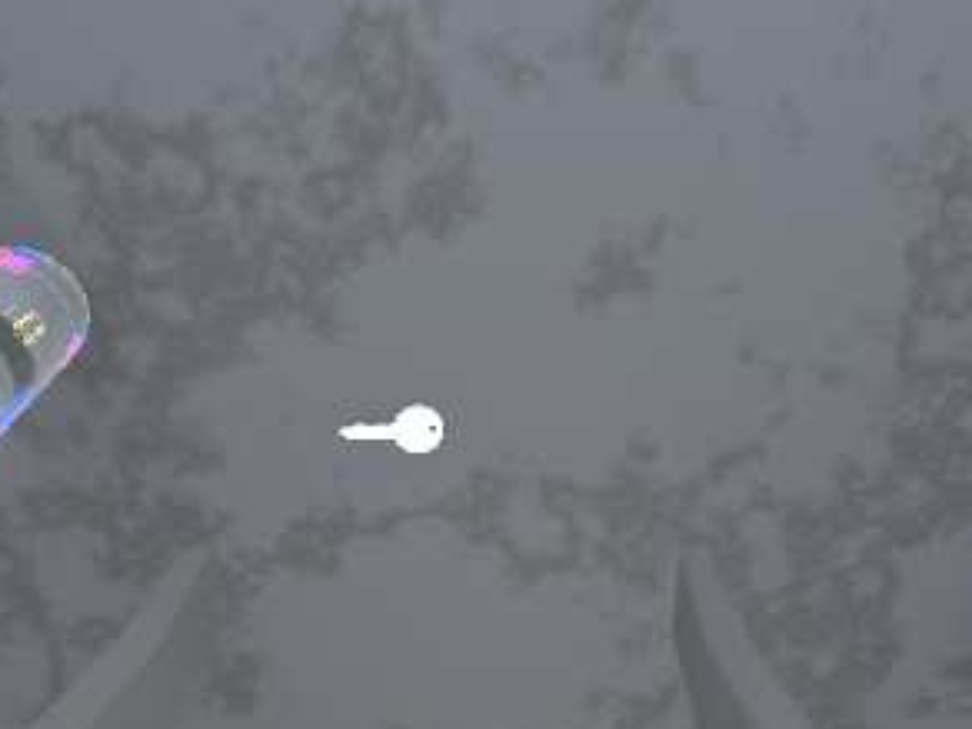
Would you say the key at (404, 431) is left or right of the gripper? Left
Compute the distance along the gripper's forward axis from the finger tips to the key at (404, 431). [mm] About 220 millimetres
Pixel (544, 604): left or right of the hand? Right
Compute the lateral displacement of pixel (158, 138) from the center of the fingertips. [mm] Left 124 millimetres
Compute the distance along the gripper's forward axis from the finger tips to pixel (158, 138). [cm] About 21.3 centimetres
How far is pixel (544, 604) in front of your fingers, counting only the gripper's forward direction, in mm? About 232 millimetres
